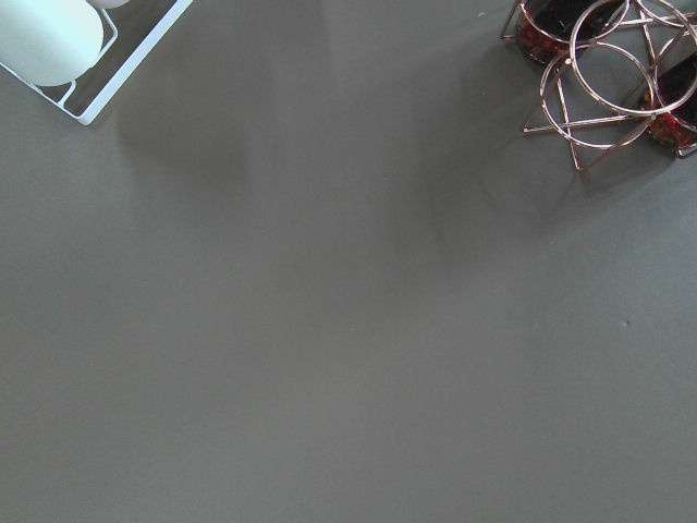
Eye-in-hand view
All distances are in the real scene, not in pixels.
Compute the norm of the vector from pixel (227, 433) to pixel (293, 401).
Roughly 5.8 cm in a straight line.
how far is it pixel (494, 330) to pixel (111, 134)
Roughly 37.2 cm in a straight line.
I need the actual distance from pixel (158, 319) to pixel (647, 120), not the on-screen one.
Best guess: 39.6 cm.
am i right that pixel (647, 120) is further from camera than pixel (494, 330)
no
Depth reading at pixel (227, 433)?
Maybe 40.4 cm.
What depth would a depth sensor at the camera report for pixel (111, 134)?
It's about 45.0 cm away.
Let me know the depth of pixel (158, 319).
Depth: 42.1 cm.
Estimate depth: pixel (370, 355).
41.1 cm or so.
